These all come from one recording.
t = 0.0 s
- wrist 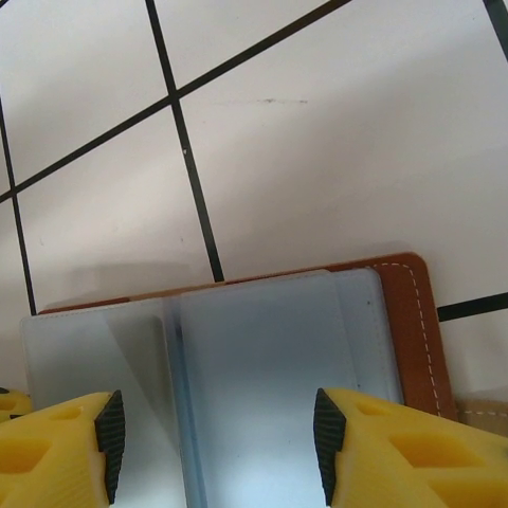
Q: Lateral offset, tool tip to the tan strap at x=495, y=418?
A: 0.071 m to the right
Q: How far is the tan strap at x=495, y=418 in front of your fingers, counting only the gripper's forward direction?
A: 0.009 m
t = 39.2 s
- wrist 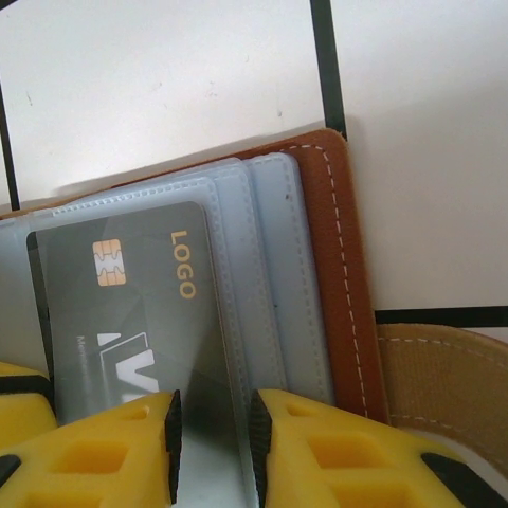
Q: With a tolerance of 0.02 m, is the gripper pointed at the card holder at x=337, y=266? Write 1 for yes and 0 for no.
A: 0
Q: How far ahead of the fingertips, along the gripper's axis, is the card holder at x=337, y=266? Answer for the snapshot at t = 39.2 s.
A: 0.006 m
